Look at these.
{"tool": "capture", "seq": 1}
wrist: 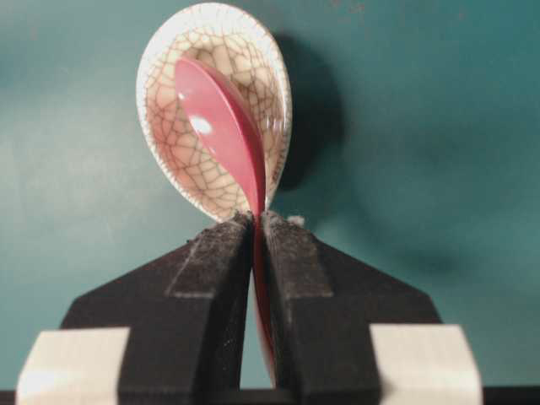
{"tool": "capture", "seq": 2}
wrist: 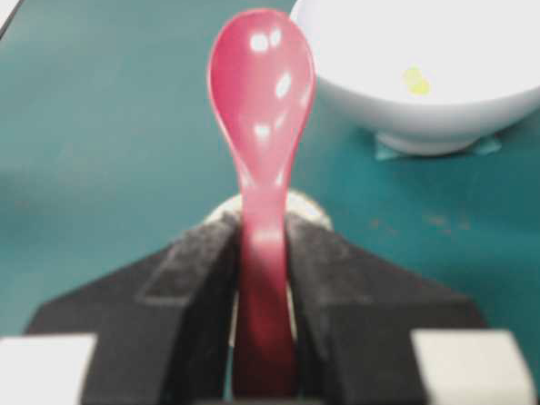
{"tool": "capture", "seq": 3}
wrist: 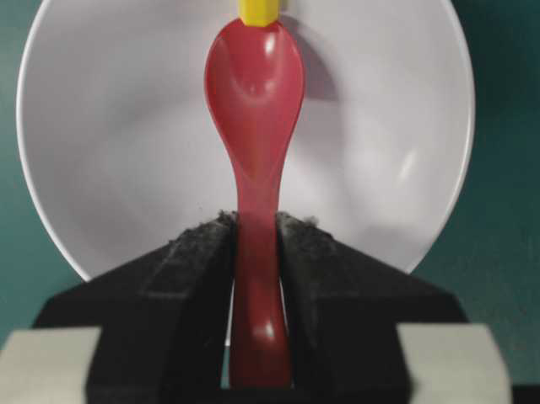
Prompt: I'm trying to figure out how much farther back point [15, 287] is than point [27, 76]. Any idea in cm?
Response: about 8.6 cm

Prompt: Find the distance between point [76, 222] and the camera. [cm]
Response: about 20.3 cm

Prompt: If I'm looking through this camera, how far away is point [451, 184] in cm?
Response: about 16.6 cm

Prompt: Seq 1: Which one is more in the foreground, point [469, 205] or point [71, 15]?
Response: point [469, 205]

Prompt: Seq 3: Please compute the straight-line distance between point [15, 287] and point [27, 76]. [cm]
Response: about 12.8 cm

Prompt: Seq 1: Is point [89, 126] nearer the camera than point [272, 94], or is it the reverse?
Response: point [272, 94]

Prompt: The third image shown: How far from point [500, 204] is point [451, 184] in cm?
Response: about 8.0 cm

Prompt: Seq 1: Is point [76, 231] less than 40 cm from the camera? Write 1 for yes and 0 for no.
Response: 1

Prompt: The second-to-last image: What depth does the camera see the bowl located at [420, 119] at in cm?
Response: about 26.3 cm

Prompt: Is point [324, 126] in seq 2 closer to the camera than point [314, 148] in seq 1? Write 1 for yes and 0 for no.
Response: 0

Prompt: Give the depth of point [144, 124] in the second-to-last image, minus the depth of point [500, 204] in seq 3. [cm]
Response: 14.4 cm

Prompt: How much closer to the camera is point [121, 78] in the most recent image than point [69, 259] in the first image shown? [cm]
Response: 4.3 cm

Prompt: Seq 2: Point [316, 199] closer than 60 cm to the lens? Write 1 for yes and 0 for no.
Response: 1

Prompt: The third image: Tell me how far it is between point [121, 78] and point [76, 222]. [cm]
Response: about 6.0 cm

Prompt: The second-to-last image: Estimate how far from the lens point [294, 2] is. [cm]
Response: about 46.0 cm

